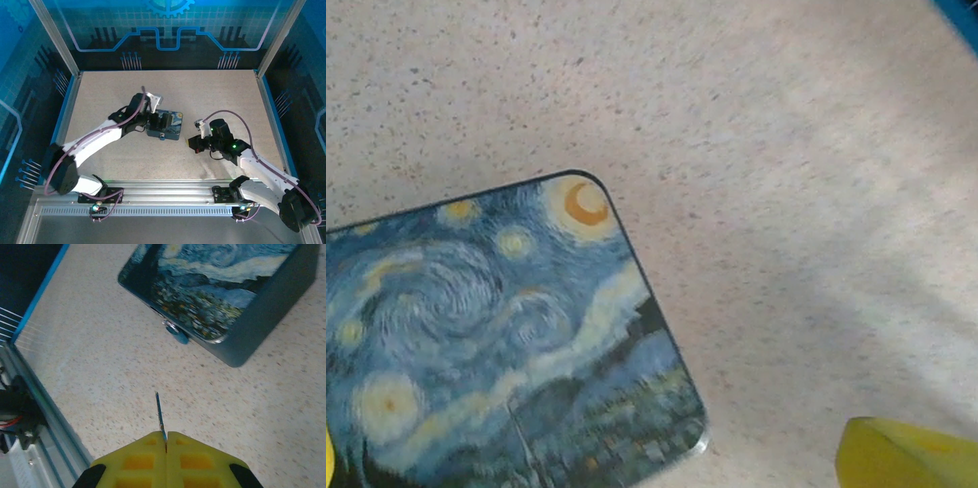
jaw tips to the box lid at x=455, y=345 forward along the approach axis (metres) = 0.085
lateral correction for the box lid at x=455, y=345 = left
